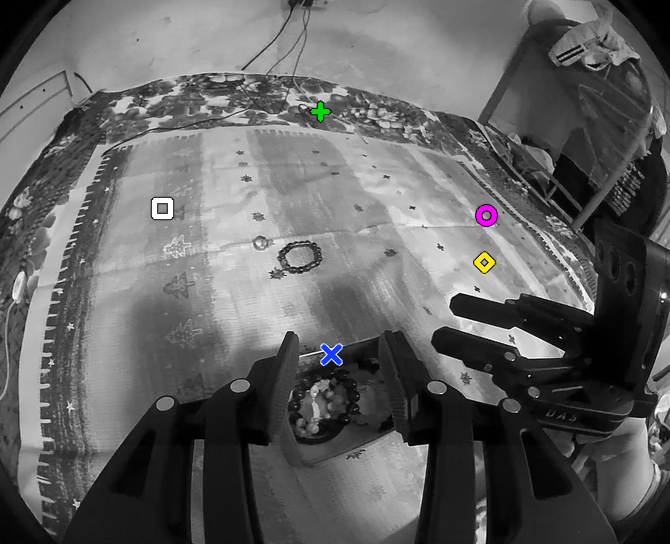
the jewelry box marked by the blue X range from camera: 23.9 cm
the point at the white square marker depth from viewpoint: 33.8 cm
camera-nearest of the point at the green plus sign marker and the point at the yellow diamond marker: the point at the yellow diamond marker
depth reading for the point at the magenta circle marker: 69.3 cm
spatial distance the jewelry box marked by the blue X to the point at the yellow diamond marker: 44.6 cm
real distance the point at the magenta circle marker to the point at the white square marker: 83.4 cm
